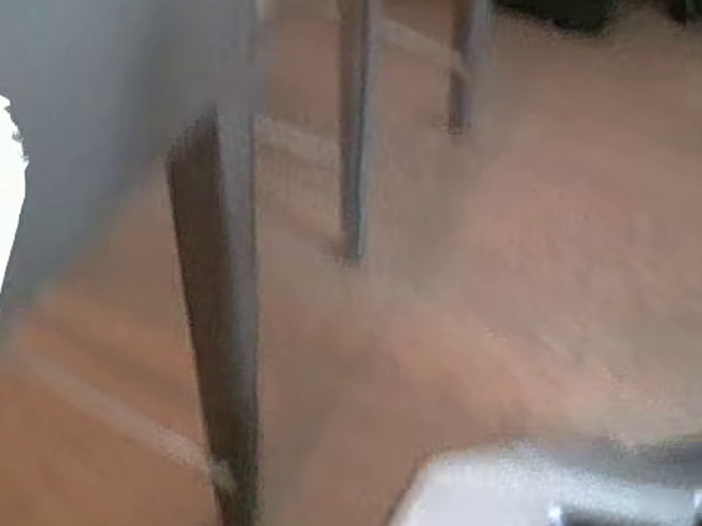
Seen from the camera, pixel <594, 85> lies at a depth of 64.5 inches.
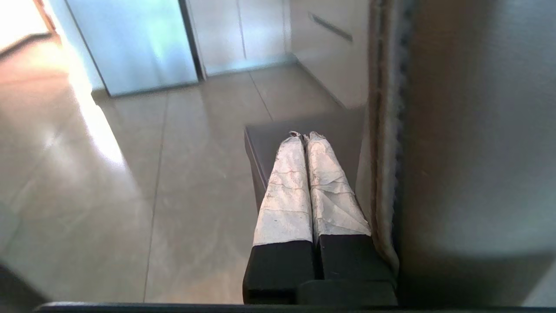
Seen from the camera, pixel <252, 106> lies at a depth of 64.6 inches.
